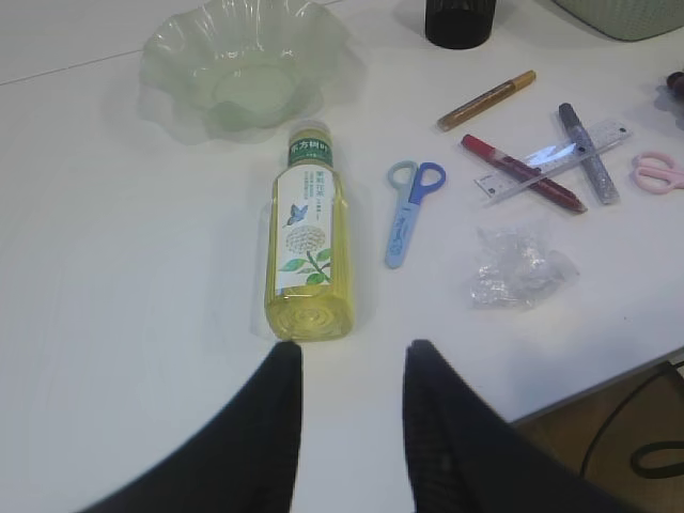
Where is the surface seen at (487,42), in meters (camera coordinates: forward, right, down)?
(0.629, 0.172, -0.235)

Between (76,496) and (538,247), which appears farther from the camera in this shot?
(538,247)

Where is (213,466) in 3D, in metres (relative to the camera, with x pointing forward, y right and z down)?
(0.072, -0.018, 0.031)

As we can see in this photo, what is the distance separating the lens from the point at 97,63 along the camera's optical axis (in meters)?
0.653

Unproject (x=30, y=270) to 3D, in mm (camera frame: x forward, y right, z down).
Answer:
(456, -268, 27)

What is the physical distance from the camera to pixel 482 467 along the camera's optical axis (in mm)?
71

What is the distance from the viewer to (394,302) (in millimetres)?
412

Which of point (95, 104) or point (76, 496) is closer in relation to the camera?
point (76, 496)

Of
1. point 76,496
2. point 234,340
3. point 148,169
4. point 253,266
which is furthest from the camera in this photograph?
point 148,169

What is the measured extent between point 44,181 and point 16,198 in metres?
0.029

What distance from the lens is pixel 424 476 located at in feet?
0.317

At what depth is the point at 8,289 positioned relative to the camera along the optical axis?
0.445 meters

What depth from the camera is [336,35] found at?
57.1cm

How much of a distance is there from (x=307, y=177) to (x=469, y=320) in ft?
0.547

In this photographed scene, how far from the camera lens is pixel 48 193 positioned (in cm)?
51.4

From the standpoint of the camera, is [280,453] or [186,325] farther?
[186,325]

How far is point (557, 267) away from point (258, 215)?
259mm

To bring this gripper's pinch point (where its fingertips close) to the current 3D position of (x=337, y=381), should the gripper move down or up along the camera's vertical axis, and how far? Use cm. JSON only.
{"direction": "down", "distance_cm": 6.9}

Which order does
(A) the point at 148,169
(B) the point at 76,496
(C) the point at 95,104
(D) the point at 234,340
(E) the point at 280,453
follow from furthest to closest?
(C) the point at 95,104, (A) the point at 148,169, (D) the point at 234,340, (B) the point at 76,496, (E) the point at 280,453

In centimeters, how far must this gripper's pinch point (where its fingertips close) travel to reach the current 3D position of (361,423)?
25.3

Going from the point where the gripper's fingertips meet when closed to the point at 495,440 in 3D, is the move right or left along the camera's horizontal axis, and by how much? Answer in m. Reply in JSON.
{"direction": "right", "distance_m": 0.020}

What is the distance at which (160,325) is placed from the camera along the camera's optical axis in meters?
0.413

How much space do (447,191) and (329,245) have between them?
157 mm

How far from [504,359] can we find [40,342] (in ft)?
1.155

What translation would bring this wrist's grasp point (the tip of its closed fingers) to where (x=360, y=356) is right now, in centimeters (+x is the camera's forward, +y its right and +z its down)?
(26.6, 1.1, 5.4)

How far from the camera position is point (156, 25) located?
2.306 ft
